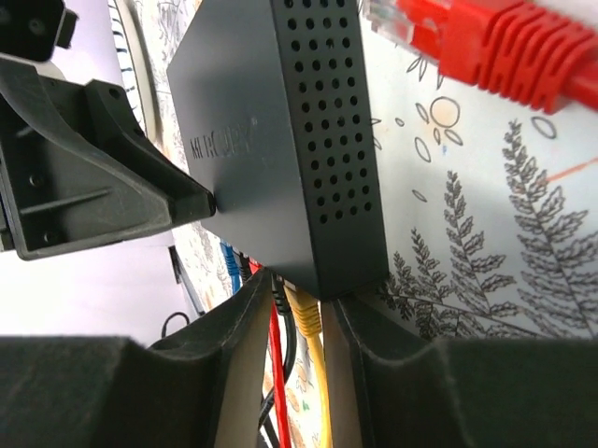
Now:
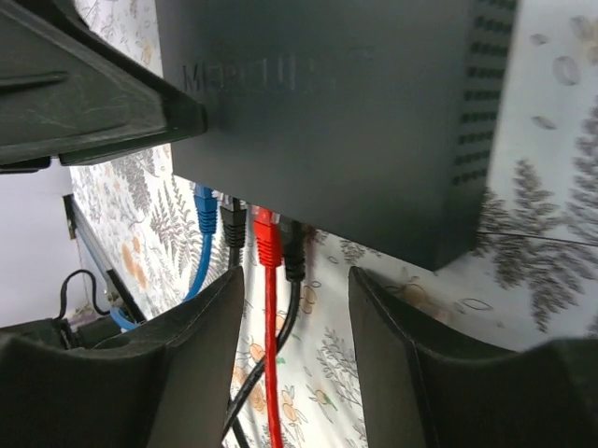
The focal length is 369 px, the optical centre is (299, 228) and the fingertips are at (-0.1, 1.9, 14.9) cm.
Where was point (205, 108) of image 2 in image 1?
[210, 193]
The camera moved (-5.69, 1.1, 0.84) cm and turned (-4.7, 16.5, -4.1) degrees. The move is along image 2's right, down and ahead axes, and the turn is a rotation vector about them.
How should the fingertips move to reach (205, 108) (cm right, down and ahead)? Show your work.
Match in image 1: (210, 193)
Lens distortion: small
Corrected for the turn = (210, 193) rotated by (4.7, -16.5, 4.1) degrees = (88, 144)
Disparity in x = 88 − 205 = -117 px
Pixels from centre = 88 − 299 = -211 px
Depth = (focal length × move right − pixels from centre × move ahead) ÷ disparity = (369 × (-5.69) − (-211) × 0.84) ÷ (-117) = (-2099.61 − (-177.24)) ÷ (-117) = -1922.37 ÷ (-117) = 16.4 cm
Right of the camera = (x − centre x) × depth ÷ focal length = (205 − 299) × 16.4 ÷ 369 = -4.2 cm
Down from the camera = (y − centre y) × depth ÷ focal length = (108 − 228) × 16.4 ÷ 369 = -5.3 cm
Offset = (right, down, depth) − fingertips = (-4.2, -5.3, 16.4) − (-0.1, 1.9, 14.9) = (-4.1, -7.2, 1.5) cm
Would the fingertips close on that exact spot? no
